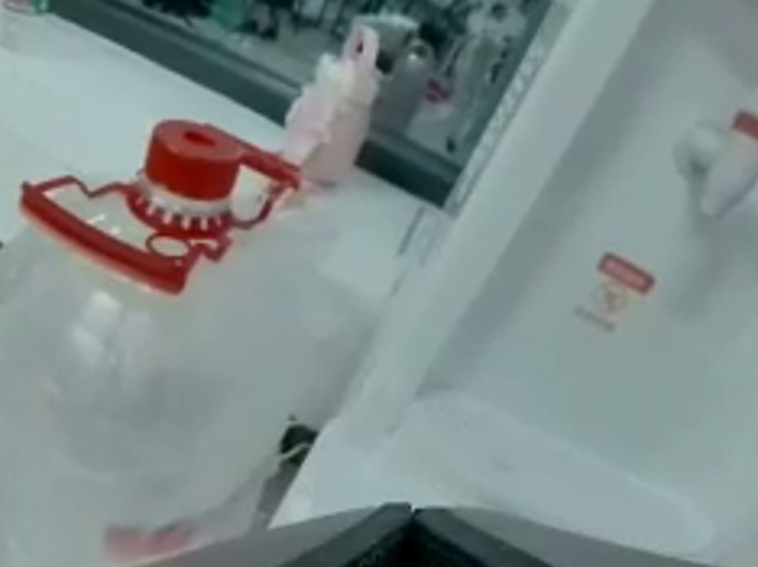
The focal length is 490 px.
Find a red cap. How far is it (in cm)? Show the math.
Location: (189, 160)
Edge pixels: (151, 148), (238, 174)
Size in pixels = √((238 − 151)² + (174 − 148)²) = 91 px
True size ≈ 5.6 cm
Depth = focal length × true size / size in pixels = 490 × 5.6 / 91 = 30.2 cm
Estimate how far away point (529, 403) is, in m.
0.295
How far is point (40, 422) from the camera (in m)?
0.259
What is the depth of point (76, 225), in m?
0.219
